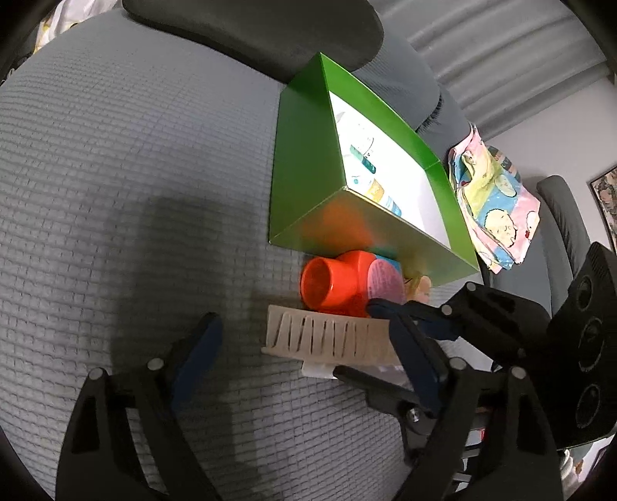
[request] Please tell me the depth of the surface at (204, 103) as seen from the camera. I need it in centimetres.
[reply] 15.9 cm.
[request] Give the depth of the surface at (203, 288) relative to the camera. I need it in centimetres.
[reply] 11.7 cm.
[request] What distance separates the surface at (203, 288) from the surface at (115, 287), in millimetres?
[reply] 49 mm.
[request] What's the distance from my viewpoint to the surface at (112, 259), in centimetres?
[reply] 8.8 cm.
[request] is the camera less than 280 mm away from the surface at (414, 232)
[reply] Yep.
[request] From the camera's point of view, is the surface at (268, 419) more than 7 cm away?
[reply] Yep.
